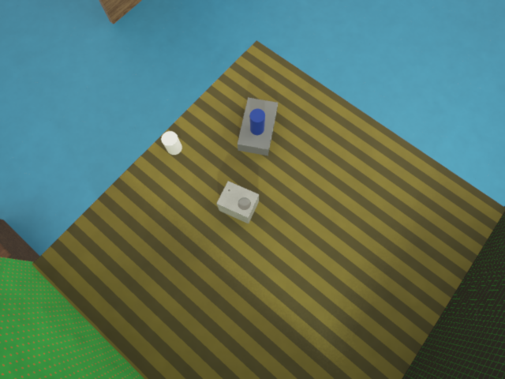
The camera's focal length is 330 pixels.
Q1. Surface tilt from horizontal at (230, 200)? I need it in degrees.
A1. 0

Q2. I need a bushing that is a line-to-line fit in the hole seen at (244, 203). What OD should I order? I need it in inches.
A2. 1.1

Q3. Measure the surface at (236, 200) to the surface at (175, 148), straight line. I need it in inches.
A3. 7.9

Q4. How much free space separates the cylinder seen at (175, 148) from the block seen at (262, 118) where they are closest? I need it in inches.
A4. 5.4

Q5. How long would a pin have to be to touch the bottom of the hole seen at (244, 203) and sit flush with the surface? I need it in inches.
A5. 0.3

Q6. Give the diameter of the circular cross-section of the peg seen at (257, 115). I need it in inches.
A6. 1.3

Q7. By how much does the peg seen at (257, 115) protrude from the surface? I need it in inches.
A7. 2.4

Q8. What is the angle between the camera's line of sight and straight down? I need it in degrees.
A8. 18

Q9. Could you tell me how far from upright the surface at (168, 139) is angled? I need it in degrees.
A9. 90

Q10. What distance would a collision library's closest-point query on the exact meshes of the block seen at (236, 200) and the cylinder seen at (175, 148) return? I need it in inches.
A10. 6.1

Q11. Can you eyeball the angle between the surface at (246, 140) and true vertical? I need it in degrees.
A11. 89

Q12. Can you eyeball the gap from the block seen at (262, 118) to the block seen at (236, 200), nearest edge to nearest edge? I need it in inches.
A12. 4.0

